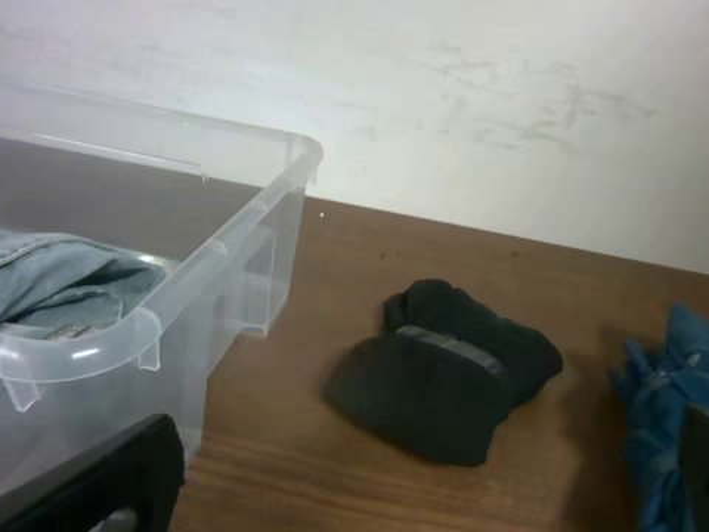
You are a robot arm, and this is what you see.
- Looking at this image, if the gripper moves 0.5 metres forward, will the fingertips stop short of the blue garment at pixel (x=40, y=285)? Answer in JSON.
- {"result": false}
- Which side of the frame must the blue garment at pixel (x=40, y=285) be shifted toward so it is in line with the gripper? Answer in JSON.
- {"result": "right"}
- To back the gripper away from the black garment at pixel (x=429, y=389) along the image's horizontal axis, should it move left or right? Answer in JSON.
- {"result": "left"}
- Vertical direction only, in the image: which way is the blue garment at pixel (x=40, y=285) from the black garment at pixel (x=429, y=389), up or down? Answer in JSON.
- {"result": "up"}
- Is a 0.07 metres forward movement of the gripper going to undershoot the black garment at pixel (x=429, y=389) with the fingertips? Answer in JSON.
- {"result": true}
